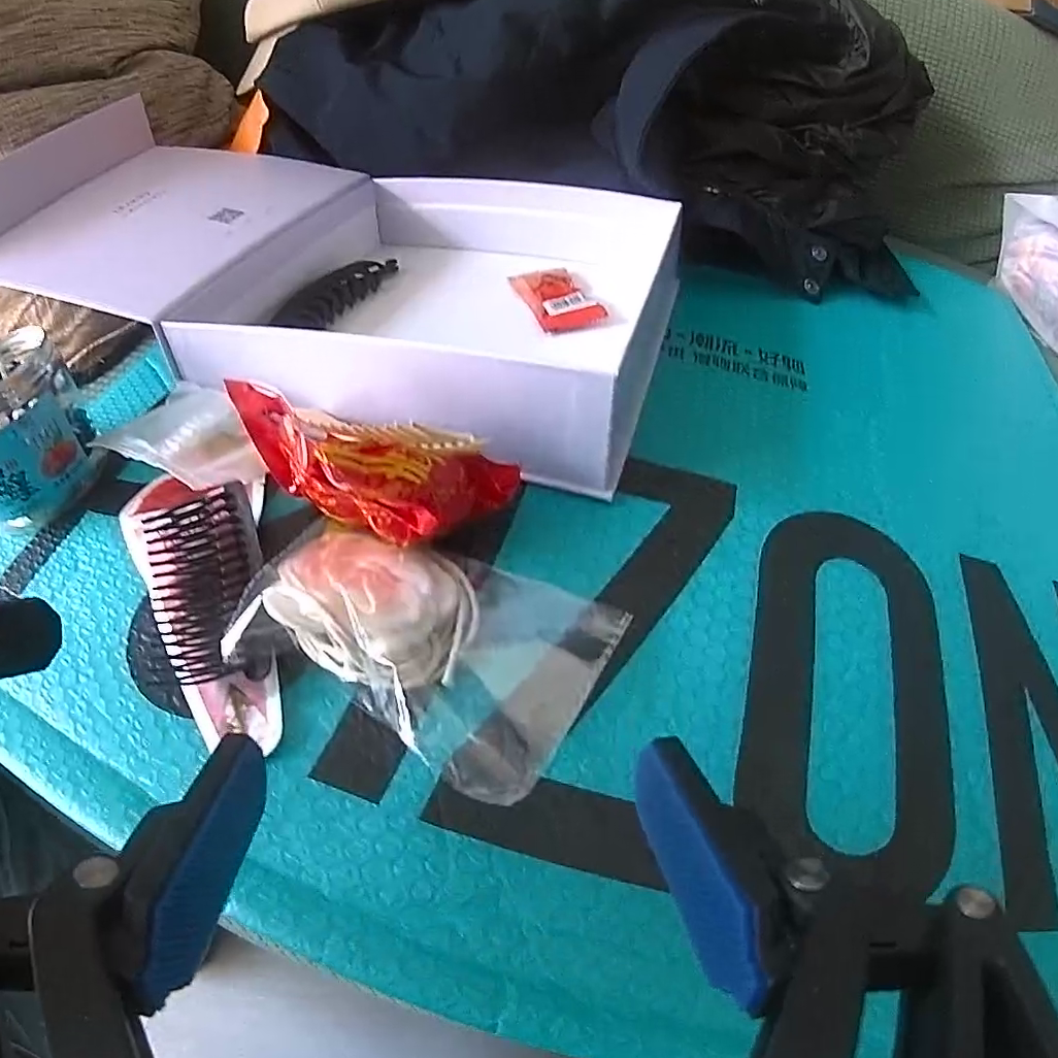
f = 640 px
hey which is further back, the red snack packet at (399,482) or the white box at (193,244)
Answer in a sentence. For the red snack packet at (399,482) versus the white box at (193,244), the deeper object is the white box.
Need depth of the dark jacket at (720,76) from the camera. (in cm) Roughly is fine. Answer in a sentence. From where the picture was taken, the dark jacket at (720,76) is about 32 centimetres away.
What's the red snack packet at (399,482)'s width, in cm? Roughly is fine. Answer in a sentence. Side to side, the width of the red snack packet at (399,482) is about 4 centimetres.
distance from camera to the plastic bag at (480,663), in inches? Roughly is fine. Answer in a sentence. The camera sees the plastic bag at (480,663) at a depth of 8 inches.
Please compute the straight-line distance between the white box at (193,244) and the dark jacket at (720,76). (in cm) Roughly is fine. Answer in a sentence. distance from the white box at (193,244) to the dark jacket at (720,76) is roughly 38 centimetres
